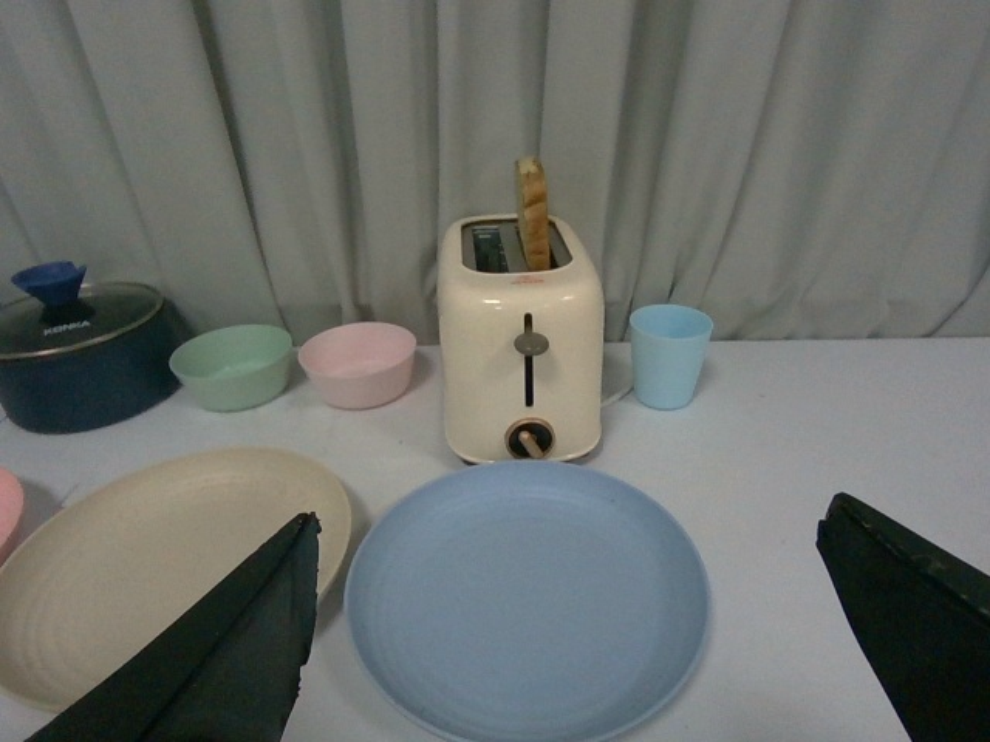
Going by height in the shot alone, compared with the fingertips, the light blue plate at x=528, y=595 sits lower.
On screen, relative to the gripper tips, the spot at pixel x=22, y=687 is lower.
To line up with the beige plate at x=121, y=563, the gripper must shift left.
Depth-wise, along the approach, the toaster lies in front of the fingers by 332 mm.
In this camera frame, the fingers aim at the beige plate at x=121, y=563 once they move down.
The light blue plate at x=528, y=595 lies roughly 327 mm from the fingertips.
